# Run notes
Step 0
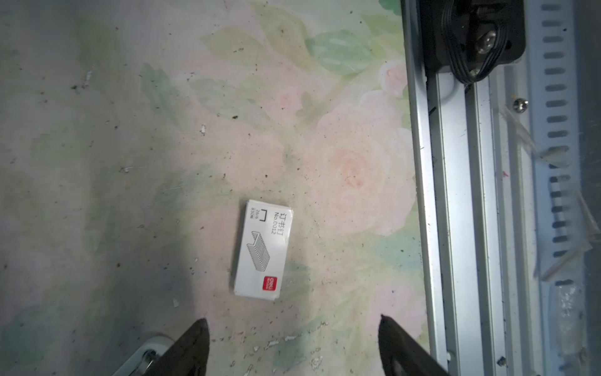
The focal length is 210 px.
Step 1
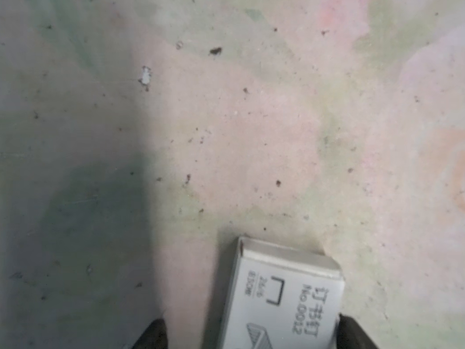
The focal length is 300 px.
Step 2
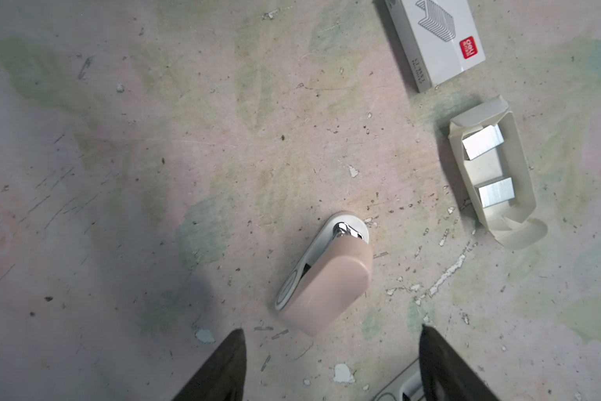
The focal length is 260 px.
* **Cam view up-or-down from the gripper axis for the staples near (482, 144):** up
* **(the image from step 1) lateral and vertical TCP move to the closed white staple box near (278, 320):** right: 0.8cm; up: 1.4cm
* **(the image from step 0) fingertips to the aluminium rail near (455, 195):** right: 12.8cm; up: 2.1cm; forward: 8.5cm
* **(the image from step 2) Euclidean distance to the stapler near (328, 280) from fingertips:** 3.6cm
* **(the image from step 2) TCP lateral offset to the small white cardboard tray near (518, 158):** right: 11.0cm
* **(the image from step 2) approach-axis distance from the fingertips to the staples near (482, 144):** 8.4cm
